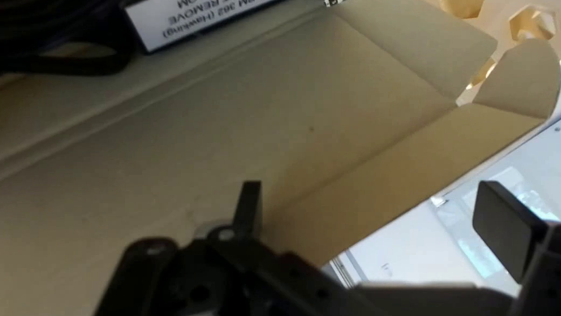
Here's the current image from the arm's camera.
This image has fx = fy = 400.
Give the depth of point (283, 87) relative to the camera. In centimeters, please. 25.1 centimeters.
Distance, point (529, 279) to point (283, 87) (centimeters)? 18.6 centimeters.
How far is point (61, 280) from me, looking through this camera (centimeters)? 19.1 centimeters.
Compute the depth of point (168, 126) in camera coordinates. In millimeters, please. 239 millimeters.
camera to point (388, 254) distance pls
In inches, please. 121.0 inches.
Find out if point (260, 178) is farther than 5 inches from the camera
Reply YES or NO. YES.
